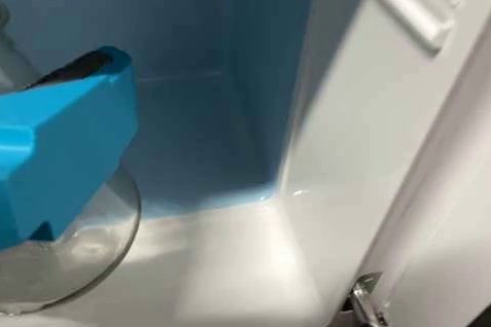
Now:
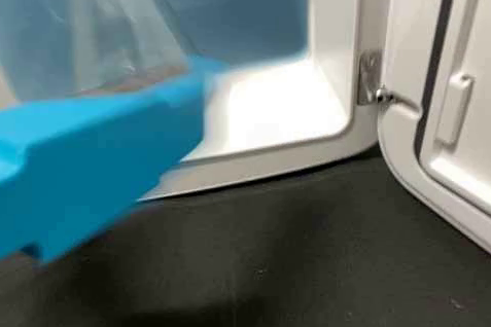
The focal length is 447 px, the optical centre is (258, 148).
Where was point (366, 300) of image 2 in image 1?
out of view
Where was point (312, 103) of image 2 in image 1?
[281, 277]
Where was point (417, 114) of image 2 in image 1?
out of view
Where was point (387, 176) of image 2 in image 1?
out of view
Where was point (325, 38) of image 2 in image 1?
[306, 209]
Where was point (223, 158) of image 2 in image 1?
out of view
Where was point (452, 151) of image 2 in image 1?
out of view
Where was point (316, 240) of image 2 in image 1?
out of view
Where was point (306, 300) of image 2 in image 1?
out of view
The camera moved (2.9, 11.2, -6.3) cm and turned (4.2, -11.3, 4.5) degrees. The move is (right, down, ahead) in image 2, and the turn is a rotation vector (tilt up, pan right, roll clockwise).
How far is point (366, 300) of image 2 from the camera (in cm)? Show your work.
In image 1: out of view, so can't triangulate
Estimated depth ≈ 21.7 cm
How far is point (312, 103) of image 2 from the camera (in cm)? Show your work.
In image 1: (281, 277)
Lens distortion: small
Without the rotation = (281, 277) rotated by (-4.2, 11.3, -4.5) degrees = (385, 312)
Disparity in y = 312 − 103 = 209 px
Pixels from centre = 312 − 148 = 164 px
Depth = (focal length × move down − pixels from centre × move ahead) / disparity = (447 × 11.2 − 164 × (-6.3)) / 209 = (5006.4 − (-1033.2)) / 209 = 6039.6 / 209 = 28.9 cm
